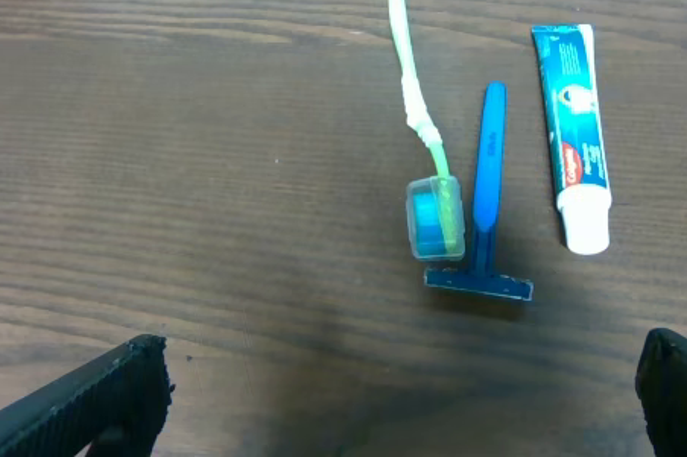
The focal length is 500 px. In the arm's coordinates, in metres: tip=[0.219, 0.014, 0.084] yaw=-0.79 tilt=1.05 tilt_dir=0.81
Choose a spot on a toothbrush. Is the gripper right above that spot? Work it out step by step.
Toothbrush: pixel (417, 116)
Where the gripper would land: (398, 431)
Offset right in the picture ≈ 0.009 m
Offset up in the picture ≈ 0.144 m
Picture right, in the arm's axes = (cos(yaw), sin(yaw)) = (cos(-0.79), sin(-0.79)) = (0.704, -0.710)
Picture up, in the arm's axes = (-sin(yaw), cos(yaw)) = (0.710, 0.704)
Move = offset right × picture right + offset up × picture up = 0.009 × (0.704, -0.710) + 0.144 × (0.710, 0.704) = (0.109, 0.095) m
Goal = tip + move = (0.219, 0.014) + (0.109, 0.095) = (0.328, 0.109) m
Length of the move = √(0.109² + 0.095²) = 0.145 m
Lined up (within 0.02 m)? 0.145 ≥ 0.02, so no
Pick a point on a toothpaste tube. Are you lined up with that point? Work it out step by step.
Toothpaste tube: pixel (563, 40)
Where the gripper would land: (398, 431)
Offset right in the picture ≈ 0.085 m
Offset up in the picture ≈ 0.181 m
Picture right, in the arm's axes = (cos(yaw), sin(yaw)) = (cos(-0.79), sin(-0.79)) = (0.704, -0.710)
Picture up, in the arm's axes = (-sin(yaw), cos(yaw)) = (0.710, 0.704)
Move = offset right × picture right + offset up × picture up = 0.085 × (0.704, -0.710) + 0.181 × (0.710, 0.704) = (0.188, 0.067) m
Goal = tip + move = (0.219, 0.014) + (0.188, 0.067) = (0.407, 0.081) m
Length of the move = √(0.188² + 0.067²) = 0.200 m
Lined up (within 0.02 m)? 0.200 ≥ 0.02, so no
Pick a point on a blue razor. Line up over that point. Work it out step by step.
Blue razor: pixel (474, 280)
Where the gripper would land: (398, 431)
Offset right in the picture ≈ 0.030 m
Offset up in the picture ≈ 0.053 m
Picture right, in the arm's axes = (cos(yaw), sin(yaw)) = (cos(-0.79), sin(-0.79)) = (0.704, -0.710)
Picture up, in the arm's axes = (-sin(yaw), cos(yaw)) = (0.710, 0.704)
Move = offset right × picture right + offset up × picture up = 0.030 × (0.704, -0.710) + 0.053 × (0.710, 0.704) = (0.059, 0.016) m
Goal = tip + move = (0.219, 0.014) + (0.059, 0.016) = (0.278, 0.030) m
Length of the move = √(0.059² + 0.016²) = 0.061 m
Lined up before the move (within 0.02 m)? 0.061 ≥ 0.02, so no
